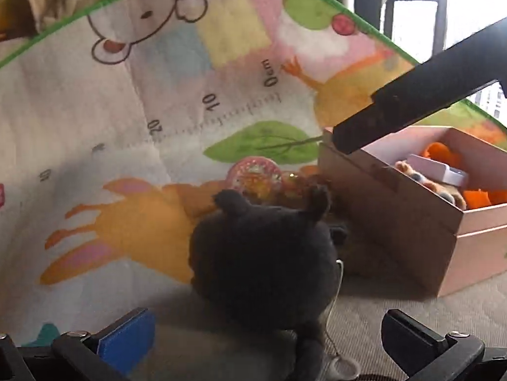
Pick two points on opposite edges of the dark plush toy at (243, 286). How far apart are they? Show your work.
True size ≈ 8.0 cm
Endpoints: (192, 280), (334, 299)
Size in the image = √((334 - 192)² + (299 - 280)²) = 143 px
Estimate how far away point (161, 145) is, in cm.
51.8
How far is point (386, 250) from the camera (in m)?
0.287
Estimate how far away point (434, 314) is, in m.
0.227
